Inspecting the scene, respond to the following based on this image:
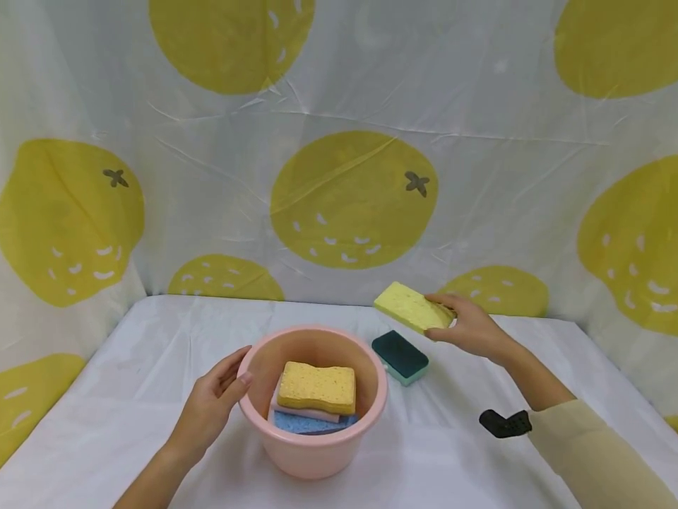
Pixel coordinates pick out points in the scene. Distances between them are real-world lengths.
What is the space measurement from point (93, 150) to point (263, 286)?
17.54 inches

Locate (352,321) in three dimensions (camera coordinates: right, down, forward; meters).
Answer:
(0.028, 0.164, 0.739)

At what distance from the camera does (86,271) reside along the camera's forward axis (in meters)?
0.584

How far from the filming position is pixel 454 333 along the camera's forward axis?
506 millimetres

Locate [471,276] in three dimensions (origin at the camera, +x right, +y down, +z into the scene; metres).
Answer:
(0.292, 0.054, 0.768)

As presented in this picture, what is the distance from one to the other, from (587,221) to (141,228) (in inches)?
35.81

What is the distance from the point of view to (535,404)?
43.7 cm

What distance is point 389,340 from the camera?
0.655 meters

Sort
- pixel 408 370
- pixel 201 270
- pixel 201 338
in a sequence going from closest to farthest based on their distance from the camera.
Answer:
pixel 408 370, pixel 201 338, pixel 201 270

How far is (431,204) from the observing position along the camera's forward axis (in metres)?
0.668

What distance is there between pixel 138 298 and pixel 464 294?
75.6cm

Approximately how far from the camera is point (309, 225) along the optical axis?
2.234 feet

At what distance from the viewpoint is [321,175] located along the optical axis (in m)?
0.624

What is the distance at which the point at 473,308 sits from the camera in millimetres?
520

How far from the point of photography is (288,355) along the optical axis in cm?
51.4

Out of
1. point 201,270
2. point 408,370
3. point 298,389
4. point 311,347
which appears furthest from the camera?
point 201,270

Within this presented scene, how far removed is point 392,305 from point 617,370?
0.465 metres

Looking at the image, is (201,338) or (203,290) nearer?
(201,338)

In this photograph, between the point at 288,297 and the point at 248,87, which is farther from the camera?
the point at 288,297

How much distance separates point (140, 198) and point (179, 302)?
0.913ft

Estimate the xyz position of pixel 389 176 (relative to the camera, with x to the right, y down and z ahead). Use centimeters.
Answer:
(9.3, -16.3, 63.7)

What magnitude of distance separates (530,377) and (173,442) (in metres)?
0.448

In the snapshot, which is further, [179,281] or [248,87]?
[179,281]
